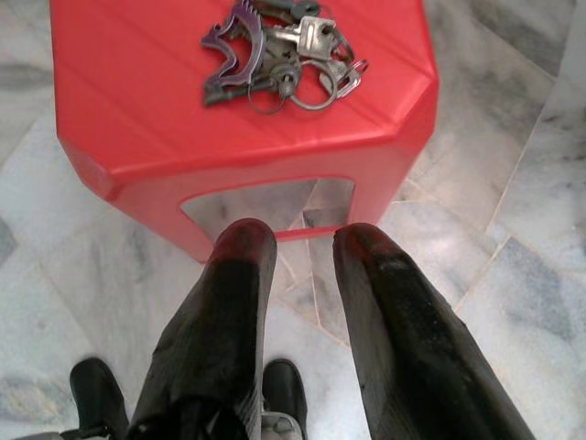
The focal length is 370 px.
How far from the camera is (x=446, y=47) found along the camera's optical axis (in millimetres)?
722

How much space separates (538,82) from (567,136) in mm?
117

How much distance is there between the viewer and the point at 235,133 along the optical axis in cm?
23.9

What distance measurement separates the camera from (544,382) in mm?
636

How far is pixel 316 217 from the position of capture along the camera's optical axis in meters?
0.679

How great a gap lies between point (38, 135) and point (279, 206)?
49.9 centimetres

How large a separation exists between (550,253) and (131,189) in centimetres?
71.4

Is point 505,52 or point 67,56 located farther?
point 505,52

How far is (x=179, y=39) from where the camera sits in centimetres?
25.2

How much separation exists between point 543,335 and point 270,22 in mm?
695

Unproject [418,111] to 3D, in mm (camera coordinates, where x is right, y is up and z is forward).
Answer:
(87, 70, 251)

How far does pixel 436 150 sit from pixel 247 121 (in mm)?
547

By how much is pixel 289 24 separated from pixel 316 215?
0.451 m

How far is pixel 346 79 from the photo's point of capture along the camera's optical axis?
9.49 inches

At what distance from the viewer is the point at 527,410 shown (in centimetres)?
63.1

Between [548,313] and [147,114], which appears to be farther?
[548,313]

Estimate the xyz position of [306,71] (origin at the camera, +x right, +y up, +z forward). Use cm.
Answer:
(1.0, 9.5, 24.5)

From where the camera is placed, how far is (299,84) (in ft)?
0.799

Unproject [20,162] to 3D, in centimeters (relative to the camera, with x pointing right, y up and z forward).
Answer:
(-52.8, 10.1, 71.9)

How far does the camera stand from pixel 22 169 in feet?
2.351

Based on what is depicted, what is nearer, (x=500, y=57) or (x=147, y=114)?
(x=147, y=114)
